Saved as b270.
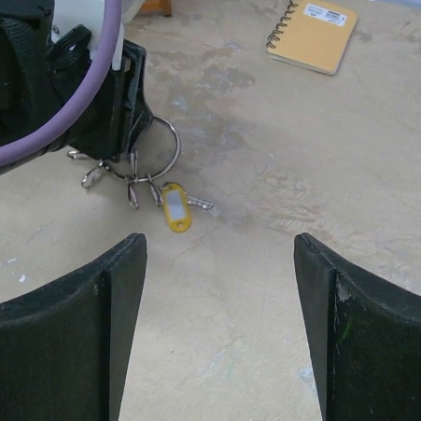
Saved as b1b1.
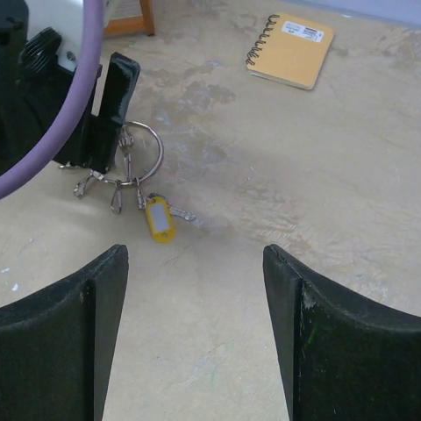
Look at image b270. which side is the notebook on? Right
